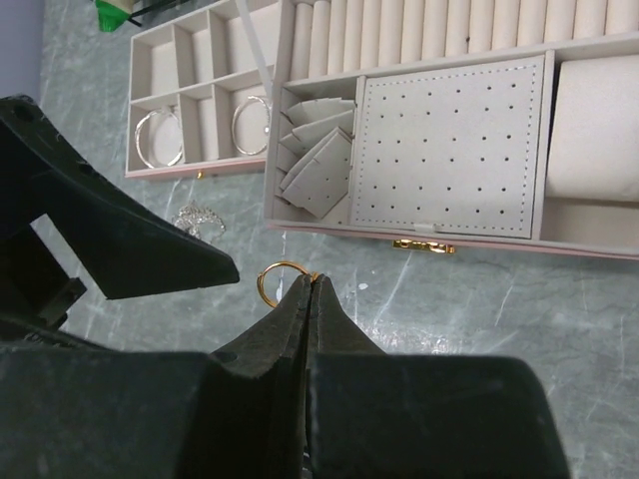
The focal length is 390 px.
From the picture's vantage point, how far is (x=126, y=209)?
6.68 inches

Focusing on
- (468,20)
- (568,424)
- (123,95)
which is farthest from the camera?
(123,95)

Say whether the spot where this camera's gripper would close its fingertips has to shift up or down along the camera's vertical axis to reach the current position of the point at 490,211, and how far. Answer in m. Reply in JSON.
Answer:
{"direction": "up", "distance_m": 0.032}

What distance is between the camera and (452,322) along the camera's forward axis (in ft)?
0.961

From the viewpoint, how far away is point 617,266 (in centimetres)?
24.3

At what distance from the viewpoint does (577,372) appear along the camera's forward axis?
0.252 metres

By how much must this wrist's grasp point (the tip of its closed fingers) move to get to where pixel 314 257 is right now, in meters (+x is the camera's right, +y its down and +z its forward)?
(-0.006, 0.000, 0.206)

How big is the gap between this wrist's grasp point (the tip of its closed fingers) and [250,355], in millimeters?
75

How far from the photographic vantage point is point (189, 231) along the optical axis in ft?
1.430

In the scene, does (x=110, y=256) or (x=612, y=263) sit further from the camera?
(x=612, y=263)

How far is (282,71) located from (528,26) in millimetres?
157

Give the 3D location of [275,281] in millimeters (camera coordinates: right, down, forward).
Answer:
(-50, 43, 377)

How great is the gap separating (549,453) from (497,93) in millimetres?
219

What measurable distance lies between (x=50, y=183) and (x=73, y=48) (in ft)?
1.797

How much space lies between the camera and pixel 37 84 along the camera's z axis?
25.34 inches

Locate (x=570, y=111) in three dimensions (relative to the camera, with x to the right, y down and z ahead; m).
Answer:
(0.122, -0.063, 0.194)

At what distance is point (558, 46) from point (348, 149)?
0.132 m

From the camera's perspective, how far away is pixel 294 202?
0.950ft

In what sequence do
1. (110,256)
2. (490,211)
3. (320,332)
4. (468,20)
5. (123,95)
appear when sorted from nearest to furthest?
1. (320,332)
2. (110,256)
3. (490,211)
4. (468,20)
5. (123,95)

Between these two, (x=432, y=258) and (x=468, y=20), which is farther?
(x=432, y=258)

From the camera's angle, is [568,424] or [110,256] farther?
[568,424]

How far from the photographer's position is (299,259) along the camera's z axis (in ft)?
1.192

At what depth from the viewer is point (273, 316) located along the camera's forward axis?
101 mm

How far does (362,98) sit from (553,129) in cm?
11.1

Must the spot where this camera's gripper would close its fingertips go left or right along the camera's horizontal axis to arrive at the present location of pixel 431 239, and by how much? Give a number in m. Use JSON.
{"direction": "right", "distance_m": 0.064}

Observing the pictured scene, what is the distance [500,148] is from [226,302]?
30.4 centimetres

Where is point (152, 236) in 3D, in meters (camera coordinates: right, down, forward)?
(-0.077, -0.001, 0.172)
